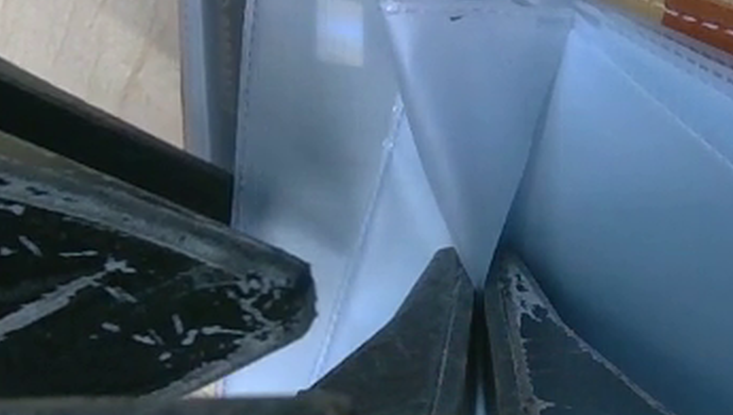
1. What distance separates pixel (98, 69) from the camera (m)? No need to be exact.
That's 0.22 metres.
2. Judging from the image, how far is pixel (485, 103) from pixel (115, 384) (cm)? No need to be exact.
Approximately 6 centimetres.
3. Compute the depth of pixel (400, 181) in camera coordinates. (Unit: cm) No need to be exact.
It's 15 centimetres away.
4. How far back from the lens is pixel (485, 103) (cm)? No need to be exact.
Maybe 13 centimetres.
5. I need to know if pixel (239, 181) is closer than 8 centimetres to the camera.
No
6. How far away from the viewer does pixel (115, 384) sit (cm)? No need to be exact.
14 centimetres from the camera.
